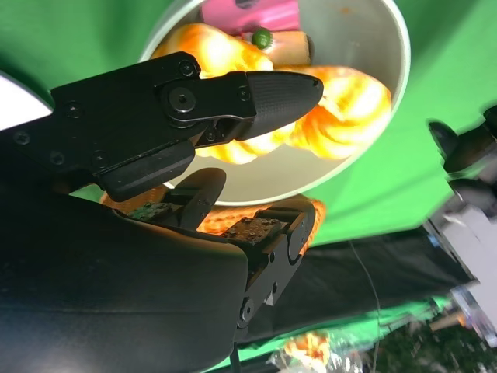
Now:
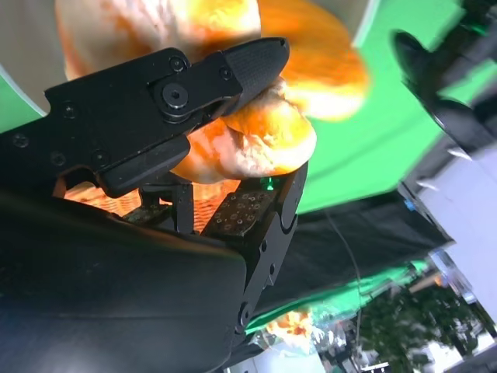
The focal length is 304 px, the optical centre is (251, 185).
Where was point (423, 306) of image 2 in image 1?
[445, 346]
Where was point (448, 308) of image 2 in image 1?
[472, 351]
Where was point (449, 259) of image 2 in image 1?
[472, 298]
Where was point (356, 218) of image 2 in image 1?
[379, 249]
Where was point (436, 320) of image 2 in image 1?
[459, 363]
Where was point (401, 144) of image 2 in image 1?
[427, 187]
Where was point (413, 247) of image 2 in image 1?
[435, 283]
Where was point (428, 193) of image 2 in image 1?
[454, 229]
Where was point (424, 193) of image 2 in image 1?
[449, 229]
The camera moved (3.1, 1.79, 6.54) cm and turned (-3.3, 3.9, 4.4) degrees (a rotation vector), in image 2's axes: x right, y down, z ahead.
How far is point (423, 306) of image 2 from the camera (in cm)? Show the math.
In image 1: (445, 346)
Lens distortion: small
With the camera's turn undone = (445, 346) rotated by (3.3, -3.9, -4.4) degrees = (423, 305)
Shift in y = 305 - 306 = -1 px, too small to triangulate
Depth by eye ~ 386.5 cm
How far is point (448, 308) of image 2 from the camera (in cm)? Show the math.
In image 1: (472, 351)
Lens distortion: small
With the camera's turn undone = (472, 351) rotated by (3.3, -3.9, -4.4) degrees = (447, 307)
Shift in x = 447 - 448 = -1 px, too small to triangulate
Depth by eye ~ 379.6 cm
